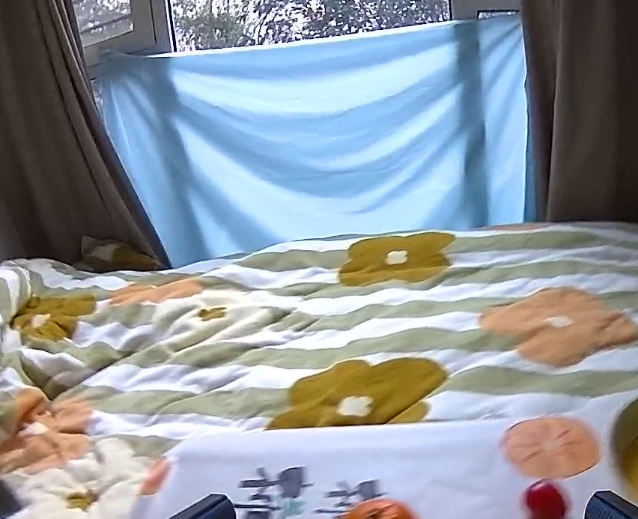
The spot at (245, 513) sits 0.409m from the camera.
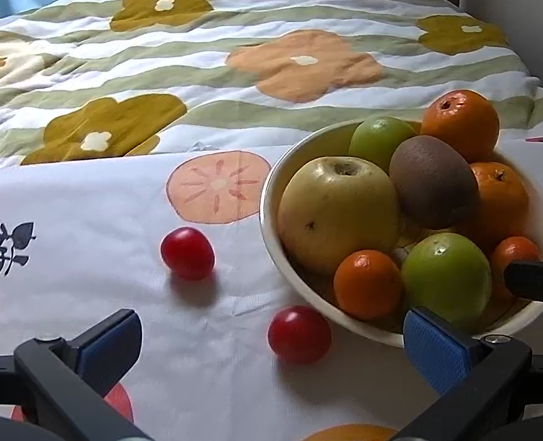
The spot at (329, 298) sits 0.252m from the camera.
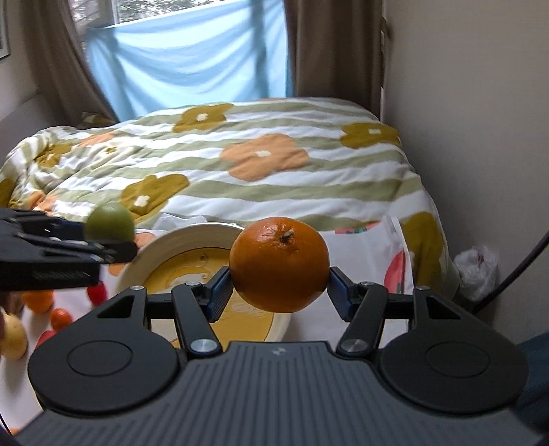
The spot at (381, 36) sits 0.967m from the camera.
